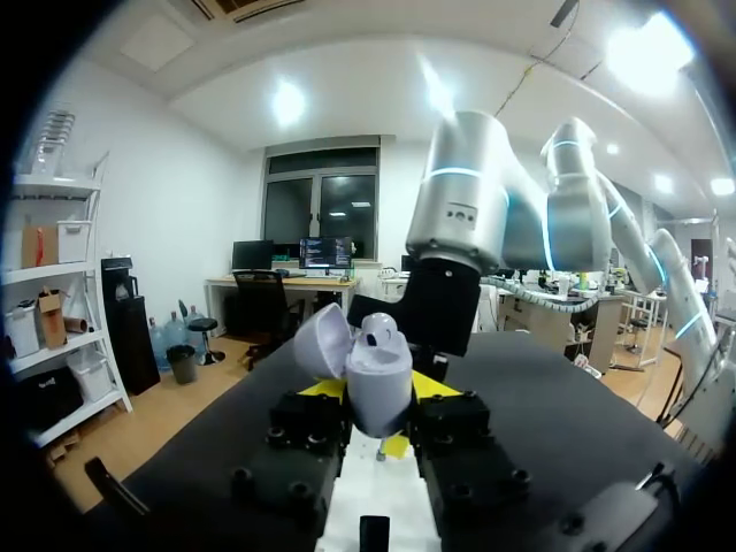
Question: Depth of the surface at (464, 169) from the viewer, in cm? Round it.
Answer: It's roughly 20 cm from the lens.

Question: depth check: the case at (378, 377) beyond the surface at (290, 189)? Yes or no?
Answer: No.

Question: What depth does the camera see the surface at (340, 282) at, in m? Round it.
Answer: Looks like 2.20 m.

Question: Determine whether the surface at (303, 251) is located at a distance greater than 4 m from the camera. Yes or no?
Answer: No.

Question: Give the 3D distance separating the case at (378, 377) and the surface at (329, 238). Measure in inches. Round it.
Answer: Best guess: 99 in.

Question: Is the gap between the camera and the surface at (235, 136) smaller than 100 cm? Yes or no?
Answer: No.

